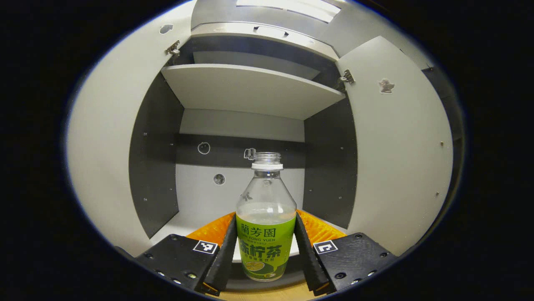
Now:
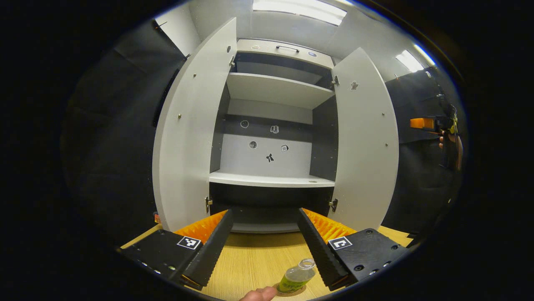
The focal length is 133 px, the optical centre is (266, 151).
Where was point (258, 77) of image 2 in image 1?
[217, 68]
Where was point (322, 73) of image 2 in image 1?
[321, 66]
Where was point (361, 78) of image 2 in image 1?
[393, 76]
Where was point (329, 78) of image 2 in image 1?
[333, 75]
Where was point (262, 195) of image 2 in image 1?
hidden
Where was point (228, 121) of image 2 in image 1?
[180, 145]
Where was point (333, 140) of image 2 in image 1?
[346, 174]
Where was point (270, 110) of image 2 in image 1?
[242, 124]
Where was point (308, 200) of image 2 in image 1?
hidden
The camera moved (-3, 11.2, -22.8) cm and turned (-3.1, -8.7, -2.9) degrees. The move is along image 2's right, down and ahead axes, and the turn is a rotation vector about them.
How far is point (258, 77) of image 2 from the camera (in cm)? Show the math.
Match in image 1: (217, 68)
Lens distortion: too large to triangulate
Estimated depth ≈ 45.0 cm
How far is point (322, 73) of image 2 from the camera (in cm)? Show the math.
Match in image 1: (321, 66)
Lens distortion: too large to triangulate
Estimated depth ≈ 51.6 cm
